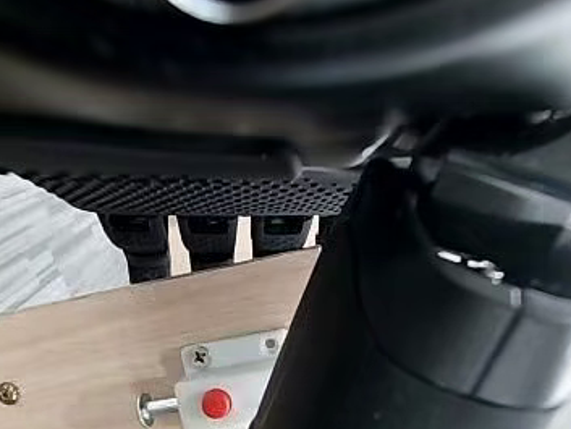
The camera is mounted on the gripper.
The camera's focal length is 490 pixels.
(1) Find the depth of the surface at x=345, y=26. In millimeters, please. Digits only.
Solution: 48
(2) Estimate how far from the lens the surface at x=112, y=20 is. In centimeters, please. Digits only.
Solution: 4.7
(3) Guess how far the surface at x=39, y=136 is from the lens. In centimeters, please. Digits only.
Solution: 5.6
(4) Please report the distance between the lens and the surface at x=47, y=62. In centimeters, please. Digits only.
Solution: 4.9
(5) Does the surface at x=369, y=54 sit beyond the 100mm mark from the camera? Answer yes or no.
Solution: no
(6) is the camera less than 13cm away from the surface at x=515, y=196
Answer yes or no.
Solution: yes
